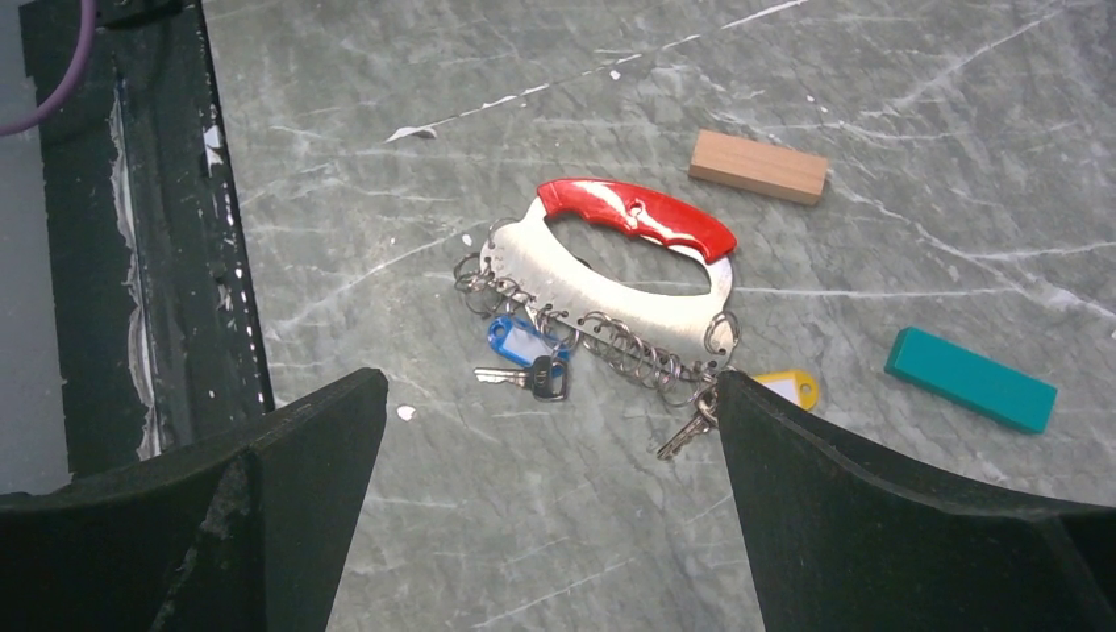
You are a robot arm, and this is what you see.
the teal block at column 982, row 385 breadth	2.8 cm
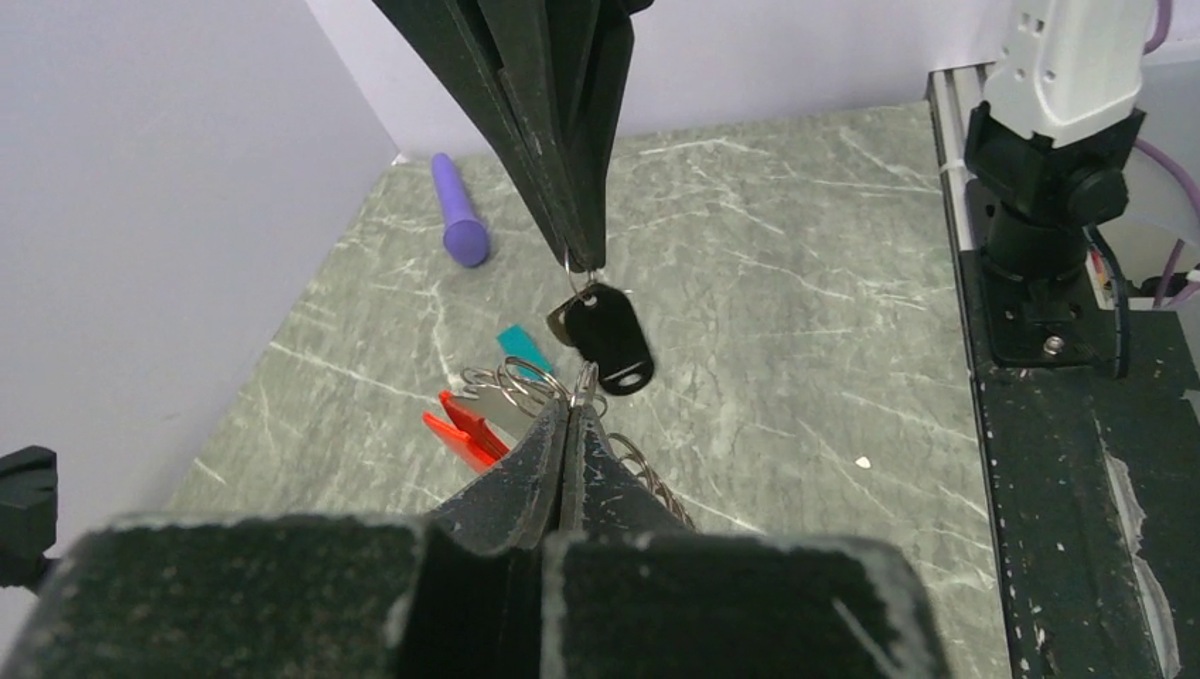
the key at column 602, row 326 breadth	2.0 cm
